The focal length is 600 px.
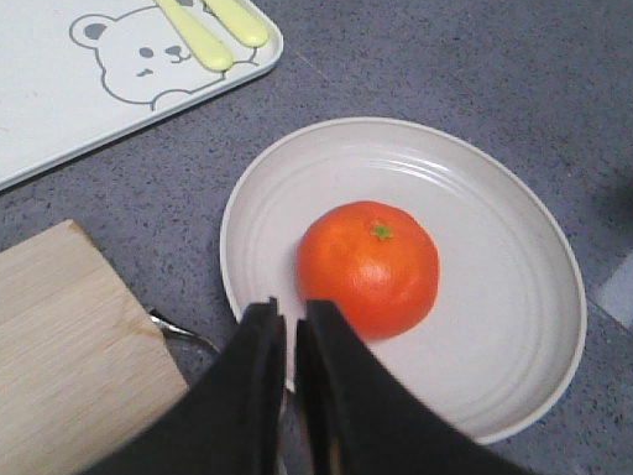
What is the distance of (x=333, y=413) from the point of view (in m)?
0.082

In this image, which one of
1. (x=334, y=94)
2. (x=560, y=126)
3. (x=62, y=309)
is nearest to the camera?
(x=62, y=309)

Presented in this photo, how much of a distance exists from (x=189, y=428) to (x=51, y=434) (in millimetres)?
215

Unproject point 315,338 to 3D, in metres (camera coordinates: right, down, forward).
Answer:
(0.000, 0.017, 0.102)

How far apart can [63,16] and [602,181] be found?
38.8 centimetres

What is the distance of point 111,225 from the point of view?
0.330 m

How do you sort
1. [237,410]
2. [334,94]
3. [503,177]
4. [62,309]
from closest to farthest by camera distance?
[237,410] < [62,309] < [503,177] < [334,94]

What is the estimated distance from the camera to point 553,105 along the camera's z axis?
1.514 ft

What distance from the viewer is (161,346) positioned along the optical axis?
11.17 inches

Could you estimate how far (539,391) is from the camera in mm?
314

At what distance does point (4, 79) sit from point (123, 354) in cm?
20.2

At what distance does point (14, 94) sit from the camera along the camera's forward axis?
0.359 metres

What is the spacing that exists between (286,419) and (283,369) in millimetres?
194

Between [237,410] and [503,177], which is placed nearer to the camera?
[237,410]

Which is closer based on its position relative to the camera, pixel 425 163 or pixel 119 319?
pixel 119 319

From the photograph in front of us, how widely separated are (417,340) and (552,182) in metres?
0.164

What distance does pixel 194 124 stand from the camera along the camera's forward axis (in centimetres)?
38.1

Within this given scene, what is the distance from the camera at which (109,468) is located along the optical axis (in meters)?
0.062

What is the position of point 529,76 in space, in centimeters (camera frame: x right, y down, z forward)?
(16.6, -12.6, 47.5)

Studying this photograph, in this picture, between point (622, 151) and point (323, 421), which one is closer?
point (323, 421)

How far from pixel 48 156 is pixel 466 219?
0.249m

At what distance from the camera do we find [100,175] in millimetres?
346

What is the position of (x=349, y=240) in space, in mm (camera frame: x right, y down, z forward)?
(16, 1, 291)
